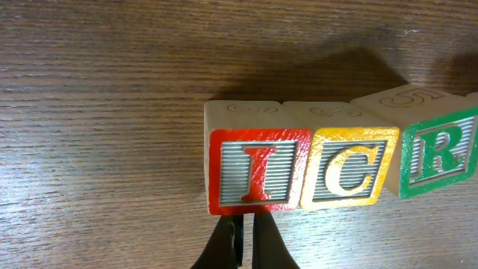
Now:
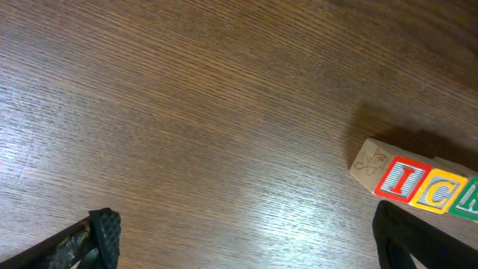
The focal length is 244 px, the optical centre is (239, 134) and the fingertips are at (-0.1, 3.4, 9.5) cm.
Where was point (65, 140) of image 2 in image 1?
out of view
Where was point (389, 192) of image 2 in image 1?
[243, 202]
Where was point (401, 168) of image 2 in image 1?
[242, 151]
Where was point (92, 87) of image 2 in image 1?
out of view
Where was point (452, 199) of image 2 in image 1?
[384, 173]
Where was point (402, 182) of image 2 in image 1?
[261, 177]
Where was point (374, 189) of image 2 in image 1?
[210, 207]
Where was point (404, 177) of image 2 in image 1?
[258, 166]
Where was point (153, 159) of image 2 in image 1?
out of view
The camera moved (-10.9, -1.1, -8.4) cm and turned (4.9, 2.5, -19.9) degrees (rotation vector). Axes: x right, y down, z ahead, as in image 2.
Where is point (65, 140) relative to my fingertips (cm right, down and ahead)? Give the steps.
In image 1: out of view, so can't triangulate
Depth by eye ≈ 15.8 cm
Right of the camera ≈ -11.4 cm
Down from the camera ≈ 0.3 cm
From the fingertips = (right, down, depth) - fingertips = (-11.4, 0.3, 15.8) - (-0.1, 3.4, 9.5) = (-11.3, -3.1, 6.3) cm
Would closing now pinch that exact spot? no
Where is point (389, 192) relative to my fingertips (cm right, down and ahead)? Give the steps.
In image 1: (243, 202)
Lens distortion: small
With the camera's turn undone = (243, 202) rotated by (-4.9, -2.5, 19.9) degrees = (205, 220)
Shift in x = 205 - 389 = -184 px
Pixels from centre = 205 - 239 = -34 px
Depth = (focal length * move right - pixels from centre * move ahead) / shift = (244 * (-10.9) - (-34) * (-8.4)) / (-184) = (-2659.6 - 285.6) / (-184) = -2945.2 / (-184) = 16.0 cm
Right of the camera ≈ 10.0 cm
Down from the camera ≈ 3.8 cm
From the fingertips = (right, down, depth) - fingertips = (10.0, 3.8, 16.0) - (-0.1, 3.4, 9.5) = (10.1, 0.4, 6.5) cm
Would closing now pinch that exact spot? no
